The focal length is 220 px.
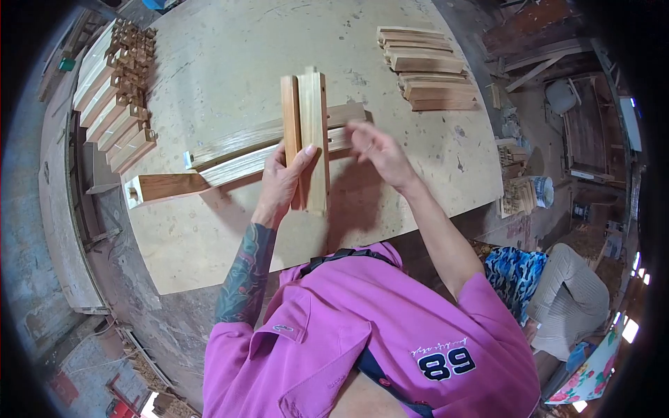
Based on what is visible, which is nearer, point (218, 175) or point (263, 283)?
point (263, 283)

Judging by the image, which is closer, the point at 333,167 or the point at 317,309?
the point at 317,309

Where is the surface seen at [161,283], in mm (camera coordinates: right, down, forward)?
(-575, 221, 552)

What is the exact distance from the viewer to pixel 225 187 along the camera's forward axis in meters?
0.50

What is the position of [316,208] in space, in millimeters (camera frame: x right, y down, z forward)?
(-19, -19, 346)

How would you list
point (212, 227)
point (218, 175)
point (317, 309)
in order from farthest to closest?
point (212, 227)
point (218, 175)
point (317, 309)

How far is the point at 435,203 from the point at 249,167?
38.9cm

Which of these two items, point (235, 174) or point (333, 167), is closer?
point (235, 174)

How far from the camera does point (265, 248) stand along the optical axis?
328 mm

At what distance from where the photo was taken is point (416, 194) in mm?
315

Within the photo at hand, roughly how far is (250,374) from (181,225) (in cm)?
48.5

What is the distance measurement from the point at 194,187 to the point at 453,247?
0.53 metres

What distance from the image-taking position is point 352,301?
0.952 feet

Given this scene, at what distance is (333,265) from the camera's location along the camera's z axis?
0.42 metres

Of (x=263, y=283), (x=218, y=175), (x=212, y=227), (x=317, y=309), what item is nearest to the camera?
(x=317, y=309)

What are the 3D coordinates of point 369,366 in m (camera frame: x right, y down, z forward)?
(0.040, 0.142, 0.170)

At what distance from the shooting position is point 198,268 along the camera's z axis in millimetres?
549

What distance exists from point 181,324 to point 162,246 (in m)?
1.90

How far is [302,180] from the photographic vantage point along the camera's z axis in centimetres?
32.6

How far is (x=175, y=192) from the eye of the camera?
33.5 cm

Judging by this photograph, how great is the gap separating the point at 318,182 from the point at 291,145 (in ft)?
0.23

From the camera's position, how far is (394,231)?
54.7 cm

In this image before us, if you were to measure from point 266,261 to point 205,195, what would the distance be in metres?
0.31
